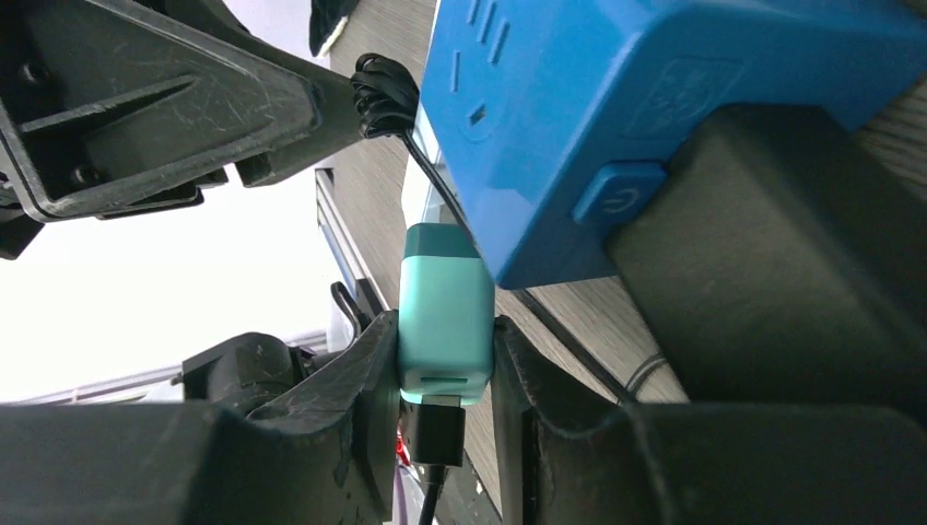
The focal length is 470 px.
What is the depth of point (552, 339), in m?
0.188
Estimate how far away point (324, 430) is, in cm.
6.4
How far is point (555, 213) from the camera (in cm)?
7.4
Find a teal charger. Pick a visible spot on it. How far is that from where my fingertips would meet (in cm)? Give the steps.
Where the fingertips would meet: pixel (448, 325), depth ≈ 14.9 cm
Teal charger: pixel (445, 281), depth ≈ 13.1 cm
Forward = object depth - fingertip depth = 13.1 - 14.9 = -1.8 cm
Right of the fingertips ≈ 0.0 cm
Down from the fingertips ≈ -1.4 cm
Distance = √(forward² + right² + down²) = √((-1.8)² + 0.0² + (-1.4)²) = 2.3 cm
